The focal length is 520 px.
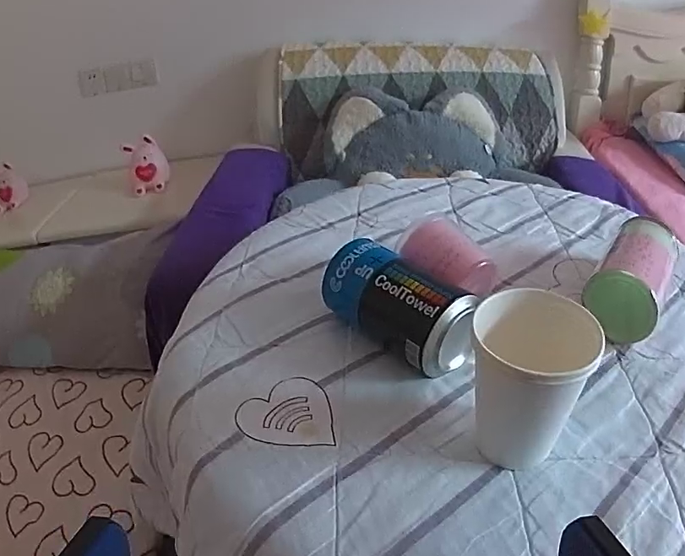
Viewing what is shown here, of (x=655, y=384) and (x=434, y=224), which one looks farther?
(x=434, y=224)

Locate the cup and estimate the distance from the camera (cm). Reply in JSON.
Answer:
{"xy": [530, 378], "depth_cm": 23.7}

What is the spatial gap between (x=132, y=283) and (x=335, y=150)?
0.52 metres

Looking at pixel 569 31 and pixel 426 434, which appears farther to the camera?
pixel 569 31

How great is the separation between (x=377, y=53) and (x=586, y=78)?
0.57 meters

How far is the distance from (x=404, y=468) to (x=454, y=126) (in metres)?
0.94

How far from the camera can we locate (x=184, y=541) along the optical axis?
311 millimetres

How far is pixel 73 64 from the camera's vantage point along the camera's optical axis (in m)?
1.34

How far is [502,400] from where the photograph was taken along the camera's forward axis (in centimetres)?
25.7

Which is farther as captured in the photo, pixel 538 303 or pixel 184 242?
pixel 184 242

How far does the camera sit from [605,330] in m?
0.38

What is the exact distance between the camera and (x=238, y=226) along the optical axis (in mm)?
919

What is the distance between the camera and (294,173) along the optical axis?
48.15 inches

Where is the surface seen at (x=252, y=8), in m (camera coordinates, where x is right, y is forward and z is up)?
(-0.237, 1.264, 0.742)

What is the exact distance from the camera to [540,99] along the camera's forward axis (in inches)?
45.94

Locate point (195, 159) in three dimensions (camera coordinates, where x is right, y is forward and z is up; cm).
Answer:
(-43.4, 149.8, 36.8)

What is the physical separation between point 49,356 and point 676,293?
3.772 ft

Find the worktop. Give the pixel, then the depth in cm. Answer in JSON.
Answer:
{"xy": [395, 534], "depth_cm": 25.7}

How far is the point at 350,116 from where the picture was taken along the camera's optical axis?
1.13m
